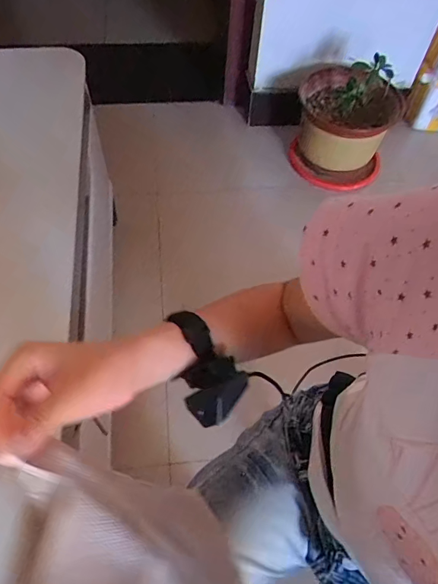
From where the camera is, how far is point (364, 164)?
1.306 metres

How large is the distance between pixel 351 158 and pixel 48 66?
2.772 feet

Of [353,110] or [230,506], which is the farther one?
[353,110]

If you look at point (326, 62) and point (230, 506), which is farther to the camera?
point (326, 62)

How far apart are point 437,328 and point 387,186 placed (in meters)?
1.383

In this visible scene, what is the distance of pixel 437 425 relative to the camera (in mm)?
230

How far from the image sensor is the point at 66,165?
105.2cm

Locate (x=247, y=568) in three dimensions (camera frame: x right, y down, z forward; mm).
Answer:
(29, 289, 449)

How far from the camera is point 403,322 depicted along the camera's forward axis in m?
0.248

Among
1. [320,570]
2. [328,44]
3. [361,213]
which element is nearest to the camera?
[361,213]

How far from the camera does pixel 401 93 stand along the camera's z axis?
4.224 ft

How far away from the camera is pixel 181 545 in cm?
36.6

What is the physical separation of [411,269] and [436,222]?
2.7 centimetres

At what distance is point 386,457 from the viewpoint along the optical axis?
10.35 inches

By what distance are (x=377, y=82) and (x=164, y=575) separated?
119.4cm

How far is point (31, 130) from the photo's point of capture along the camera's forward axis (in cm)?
100.5

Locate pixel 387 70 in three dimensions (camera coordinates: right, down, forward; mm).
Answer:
(431, -566, 1099)

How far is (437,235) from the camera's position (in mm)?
222

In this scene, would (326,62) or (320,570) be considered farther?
(326,62)

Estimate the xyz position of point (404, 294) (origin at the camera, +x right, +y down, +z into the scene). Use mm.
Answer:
(104, 1, 242)

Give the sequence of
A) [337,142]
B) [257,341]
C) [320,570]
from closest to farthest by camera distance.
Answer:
[257,341] < [320,570] < [337,142]

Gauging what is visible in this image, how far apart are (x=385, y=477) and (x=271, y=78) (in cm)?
137.4

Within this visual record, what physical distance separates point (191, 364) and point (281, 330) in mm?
123
